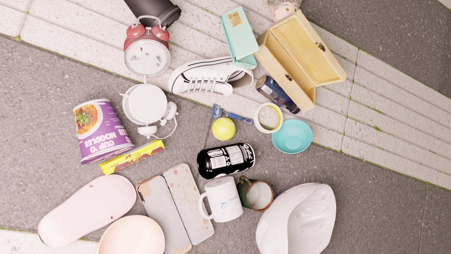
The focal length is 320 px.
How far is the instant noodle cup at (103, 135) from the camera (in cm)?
72.9
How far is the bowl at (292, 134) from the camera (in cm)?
99.5
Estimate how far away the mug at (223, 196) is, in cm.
86.4
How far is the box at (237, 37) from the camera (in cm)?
88.0
